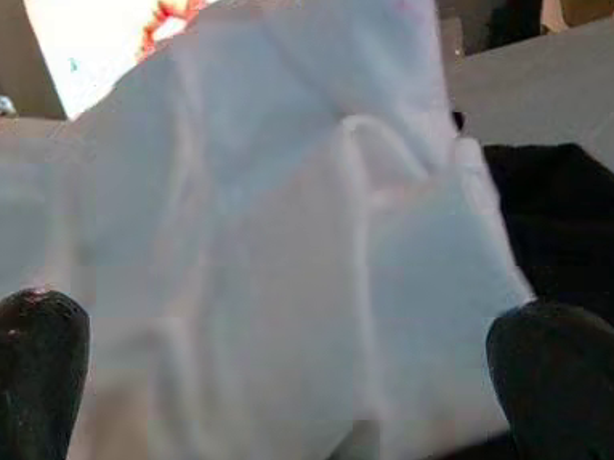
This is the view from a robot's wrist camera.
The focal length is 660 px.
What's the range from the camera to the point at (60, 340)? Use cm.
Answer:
Around 8.6 cm.
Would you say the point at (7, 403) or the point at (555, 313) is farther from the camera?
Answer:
The point at (555, 313).
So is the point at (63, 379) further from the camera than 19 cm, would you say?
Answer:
No.
